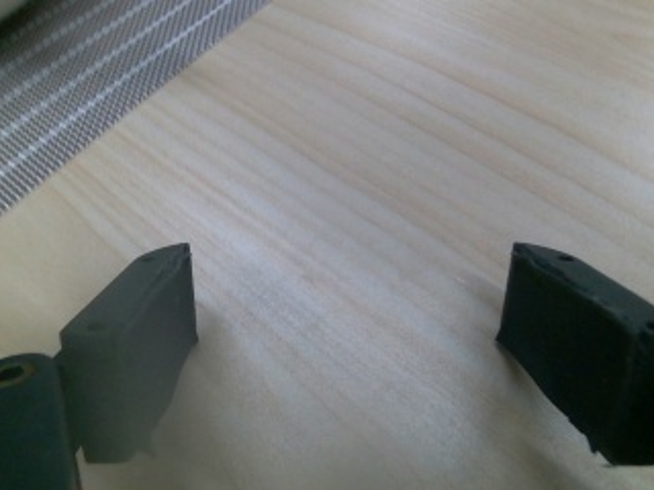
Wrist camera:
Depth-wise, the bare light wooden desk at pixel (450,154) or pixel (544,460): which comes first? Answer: pixel (544,460)
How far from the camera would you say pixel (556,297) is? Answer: around 7.8 cm
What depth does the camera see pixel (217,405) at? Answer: around 9.9 cm
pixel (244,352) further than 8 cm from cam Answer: yes
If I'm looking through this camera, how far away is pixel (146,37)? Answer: around 15.6 cm
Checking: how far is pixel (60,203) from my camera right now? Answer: around 12.4 cm
